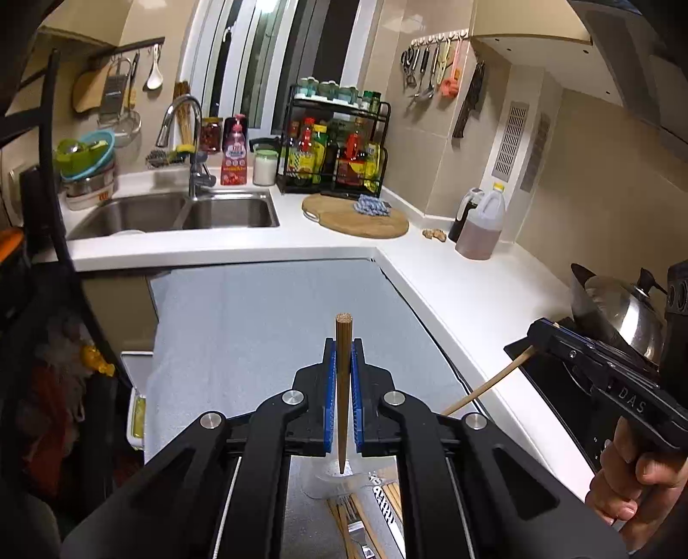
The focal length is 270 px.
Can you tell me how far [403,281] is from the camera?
0.576m

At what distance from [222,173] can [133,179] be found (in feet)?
1.357

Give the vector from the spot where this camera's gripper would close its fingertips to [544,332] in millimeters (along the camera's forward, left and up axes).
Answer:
(7, -135, -1)

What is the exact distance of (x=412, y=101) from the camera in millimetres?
787

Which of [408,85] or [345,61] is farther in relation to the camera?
[345,61]

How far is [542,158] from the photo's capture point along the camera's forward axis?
2.135ft

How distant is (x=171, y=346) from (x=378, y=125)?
1086 mm

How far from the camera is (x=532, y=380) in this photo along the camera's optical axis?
1.180ft

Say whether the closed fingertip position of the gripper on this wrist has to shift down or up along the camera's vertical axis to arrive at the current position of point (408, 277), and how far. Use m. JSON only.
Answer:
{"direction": "up", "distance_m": 0.038}

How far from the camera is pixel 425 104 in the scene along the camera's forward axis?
73.0cm

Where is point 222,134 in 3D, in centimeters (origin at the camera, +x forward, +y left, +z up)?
(84.8, 48.0, 57.2)

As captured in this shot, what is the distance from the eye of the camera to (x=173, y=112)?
511 millimetres

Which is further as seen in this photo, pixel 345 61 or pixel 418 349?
pixel 345 61

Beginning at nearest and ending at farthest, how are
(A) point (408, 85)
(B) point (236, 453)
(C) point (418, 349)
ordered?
(B) point (236, 453) → (C) point (418, 349) → (A) point (408, 85)

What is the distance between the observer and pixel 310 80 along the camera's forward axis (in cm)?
73.5

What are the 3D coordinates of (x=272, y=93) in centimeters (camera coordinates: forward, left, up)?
(88.1, 30.2, 78.3)

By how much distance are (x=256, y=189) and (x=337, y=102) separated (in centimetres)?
44.8

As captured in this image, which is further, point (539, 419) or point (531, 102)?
point (531, 102)

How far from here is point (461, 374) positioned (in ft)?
1.372

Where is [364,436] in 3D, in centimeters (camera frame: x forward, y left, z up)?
(6.4, -0.6, -4.4)

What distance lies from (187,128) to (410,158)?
880 millimetres

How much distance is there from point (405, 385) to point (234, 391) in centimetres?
26.2

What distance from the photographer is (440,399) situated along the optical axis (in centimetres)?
37.5

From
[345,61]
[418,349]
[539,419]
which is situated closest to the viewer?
[539,419]

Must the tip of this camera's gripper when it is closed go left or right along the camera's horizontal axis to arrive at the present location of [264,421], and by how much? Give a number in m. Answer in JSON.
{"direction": "left", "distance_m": 0.023}

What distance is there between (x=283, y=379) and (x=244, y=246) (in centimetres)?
32.7

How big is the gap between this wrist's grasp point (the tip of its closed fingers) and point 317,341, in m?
0.321
